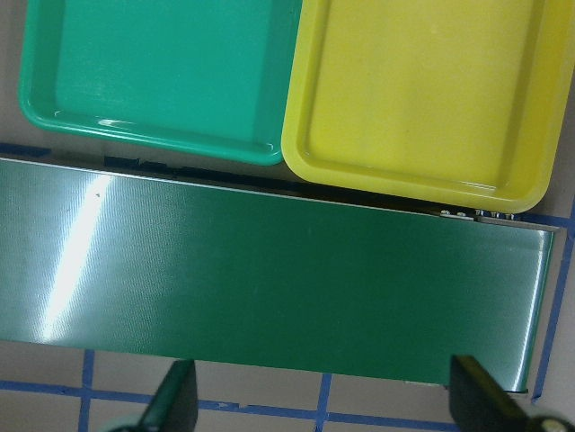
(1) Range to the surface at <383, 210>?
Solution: 355 mm.
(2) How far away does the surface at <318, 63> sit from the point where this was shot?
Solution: 399 mm.
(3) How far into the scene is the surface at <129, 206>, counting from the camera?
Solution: 344 mm.
